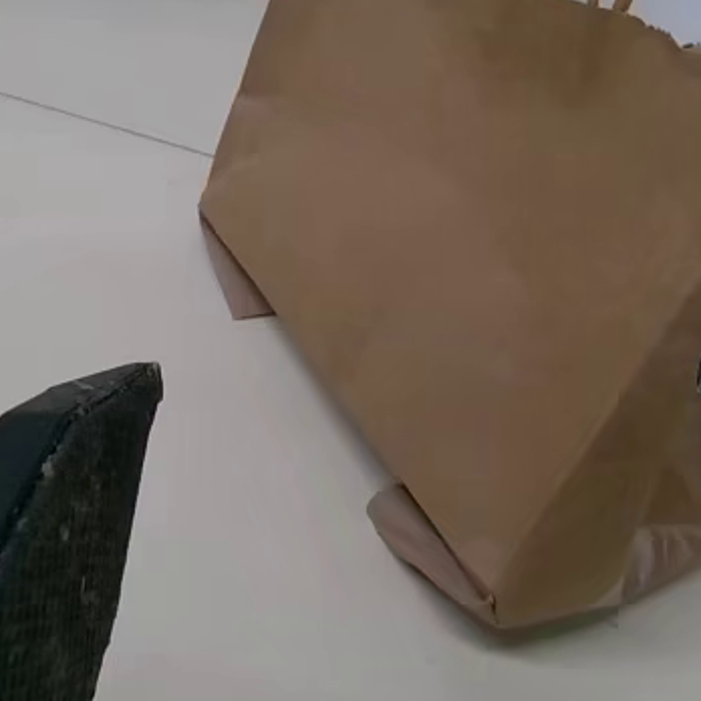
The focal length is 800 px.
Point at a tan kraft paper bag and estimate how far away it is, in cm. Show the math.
Location: (502, 204)
Edge pixels: (413, 565), (601, 10)
Span in pixels = √((601 - 413)² + (565 - 10)²) = 586 px
Physical span ≈ 14.1 cm
Distance from the camera = focal length × physical span / span in pixels = 800 × 14.1 / 586 = 19.2 cm
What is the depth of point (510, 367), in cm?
18.9
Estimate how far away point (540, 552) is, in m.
0.18
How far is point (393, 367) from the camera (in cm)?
22.0
